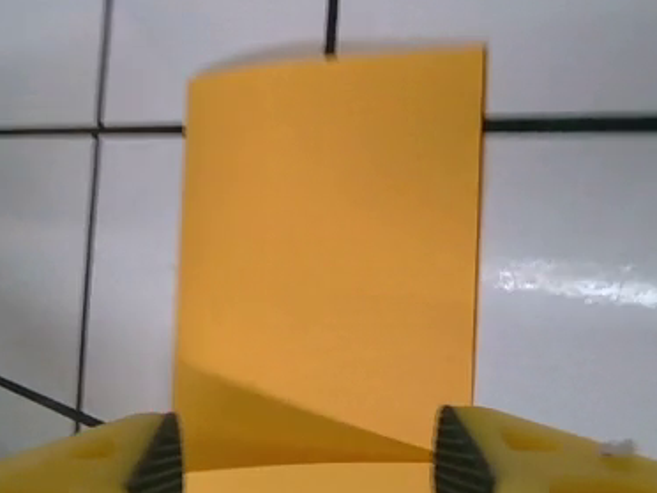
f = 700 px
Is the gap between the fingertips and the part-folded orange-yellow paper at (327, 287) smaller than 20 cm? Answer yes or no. Yes
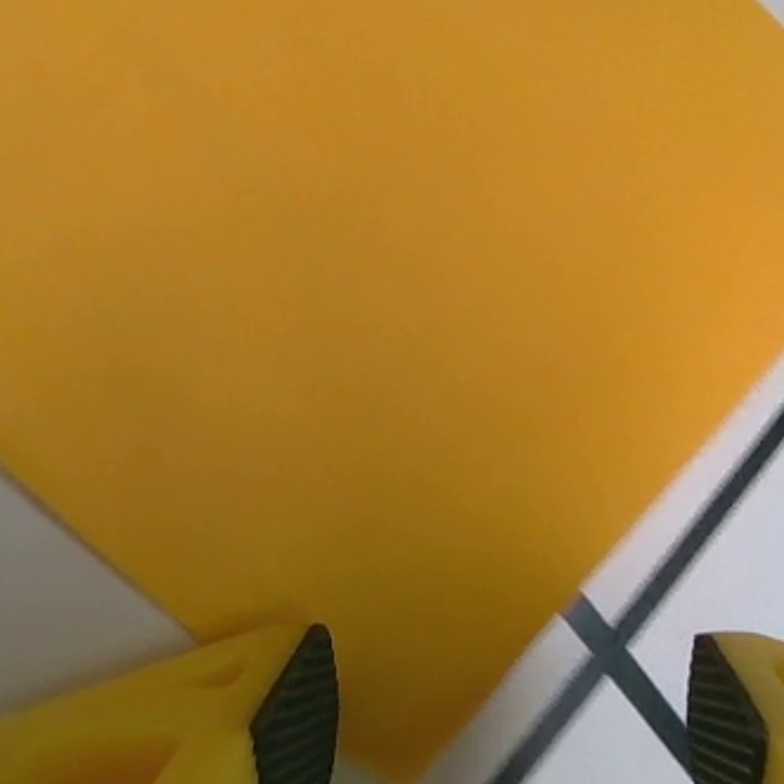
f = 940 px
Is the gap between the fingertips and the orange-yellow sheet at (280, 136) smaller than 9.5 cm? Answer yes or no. Yes
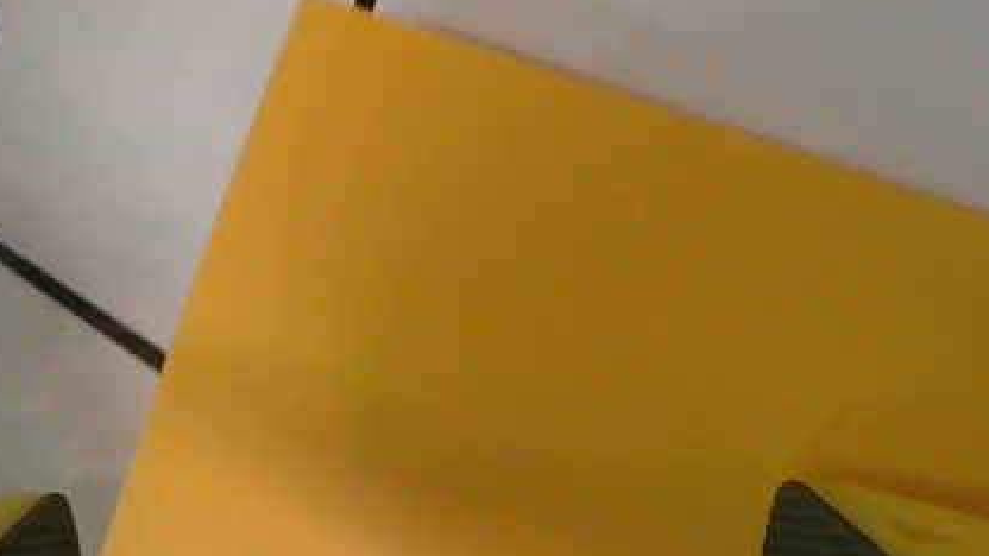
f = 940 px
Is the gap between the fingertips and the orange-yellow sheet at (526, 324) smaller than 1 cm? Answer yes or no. No
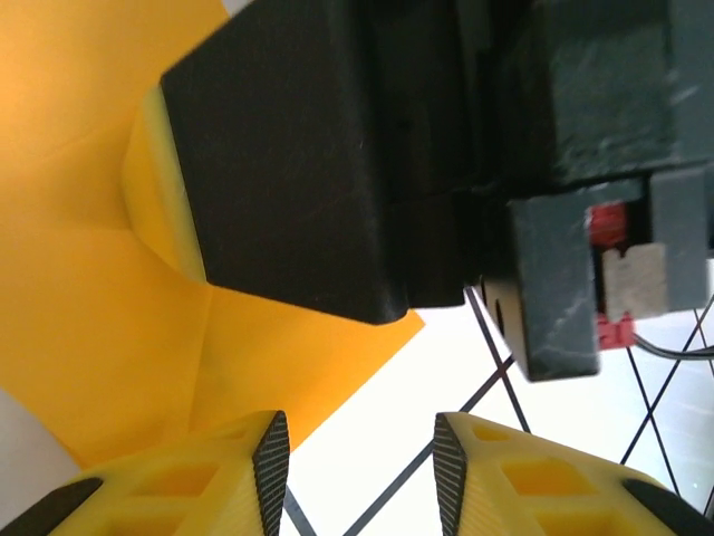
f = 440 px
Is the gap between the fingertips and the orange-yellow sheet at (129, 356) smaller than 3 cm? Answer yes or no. No
